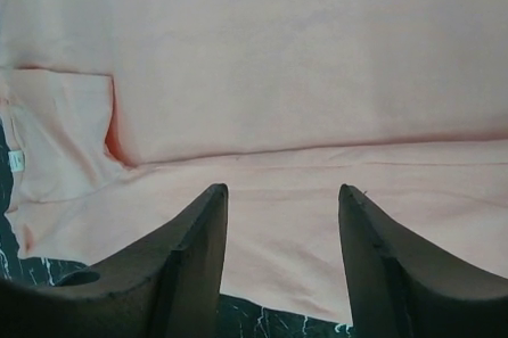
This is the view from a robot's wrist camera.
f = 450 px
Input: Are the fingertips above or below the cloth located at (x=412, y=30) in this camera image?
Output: Below
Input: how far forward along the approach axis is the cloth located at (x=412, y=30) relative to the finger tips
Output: ~13.2 cm
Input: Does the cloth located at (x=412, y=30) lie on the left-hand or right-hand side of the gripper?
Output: Right
